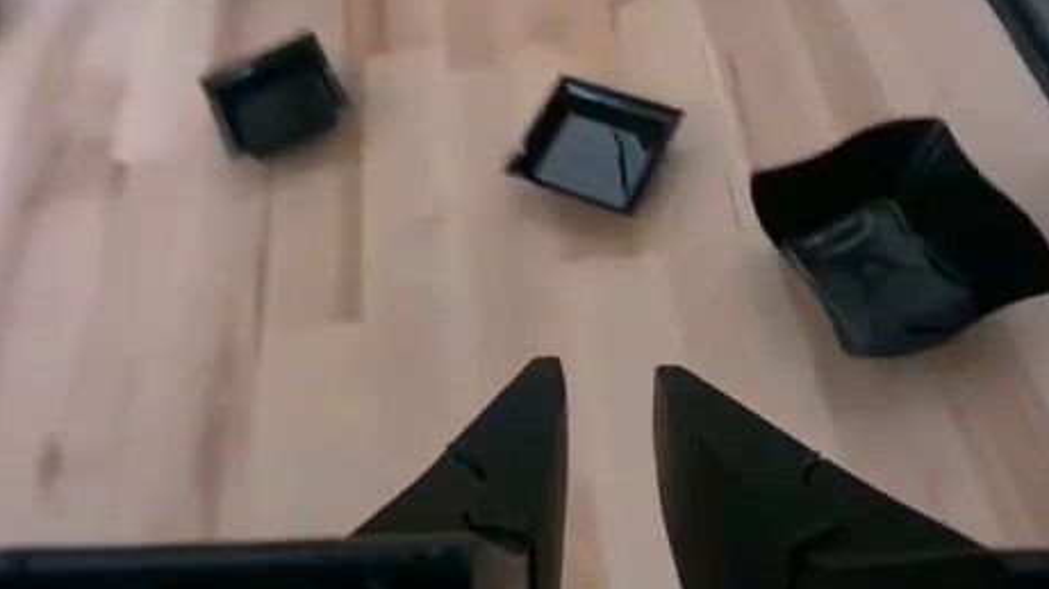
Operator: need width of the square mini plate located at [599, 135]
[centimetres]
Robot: 5.7 cm
